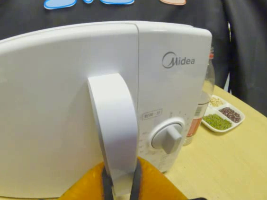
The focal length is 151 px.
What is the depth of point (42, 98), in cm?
9.1
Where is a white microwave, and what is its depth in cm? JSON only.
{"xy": [31, 117], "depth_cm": 9.5}
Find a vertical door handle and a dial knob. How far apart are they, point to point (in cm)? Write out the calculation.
Vertical door handle: at (111, 117), depth ≈ 8.4 cm
Dial knob: at (167, 137), depth ≈ 14.8 cm
Gap across the image ≈ 6.3 cm
Depth gap = 14.8 − 8.4 = 6.4 cm
Total distance = √(gap across the image² + depth gap²) = √(6.3² + 6.4²) = 9.0 cm
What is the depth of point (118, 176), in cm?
10.9
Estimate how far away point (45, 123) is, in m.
0.10
